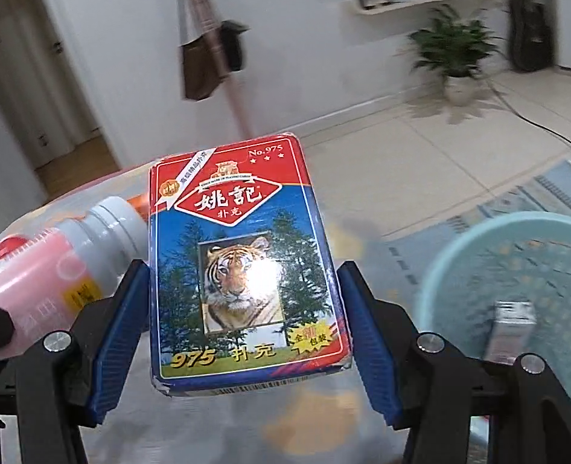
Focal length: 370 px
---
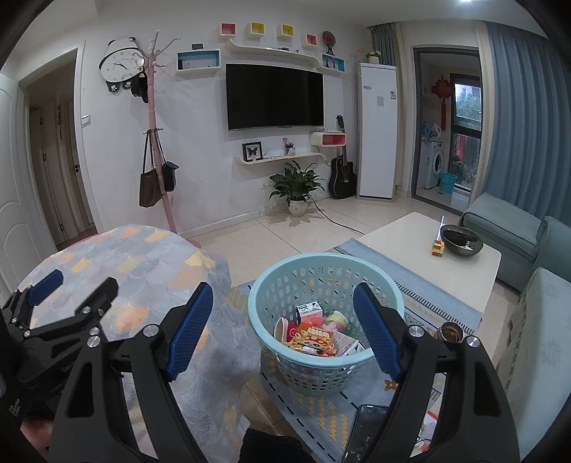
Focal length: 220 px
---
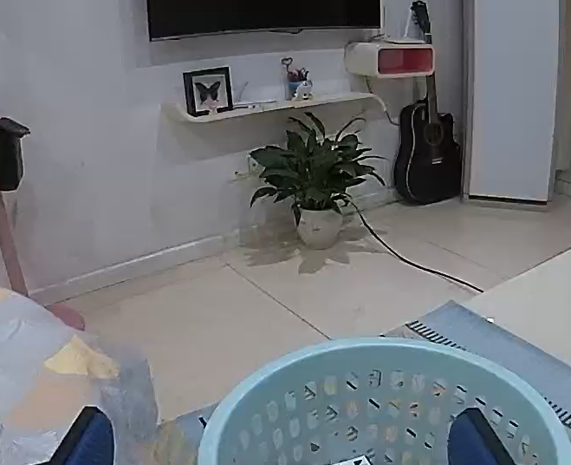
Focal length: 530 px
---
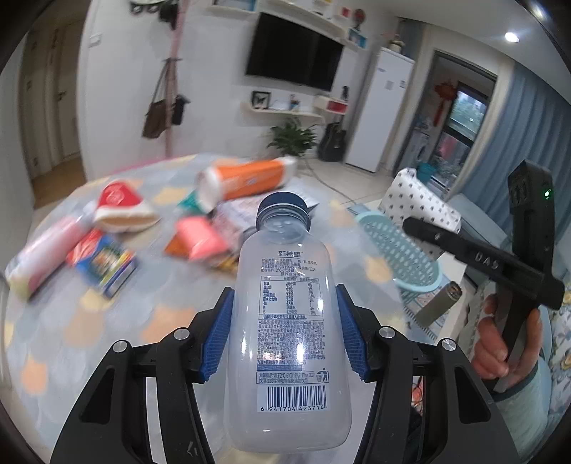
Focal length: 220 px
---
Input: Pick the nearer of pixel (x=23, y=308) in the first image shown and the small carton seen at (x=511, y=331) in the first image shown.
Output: pixel (x=23, y=308) in the first image shown
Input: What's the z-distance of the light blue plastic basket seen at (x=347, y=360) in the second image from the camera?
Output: roughly 9.6in
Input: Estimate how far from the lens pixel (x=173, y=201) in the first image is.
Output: roughly 5.0in
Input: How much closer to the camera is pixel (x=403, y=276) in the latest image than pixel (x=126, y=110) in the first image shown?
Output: 43.8in
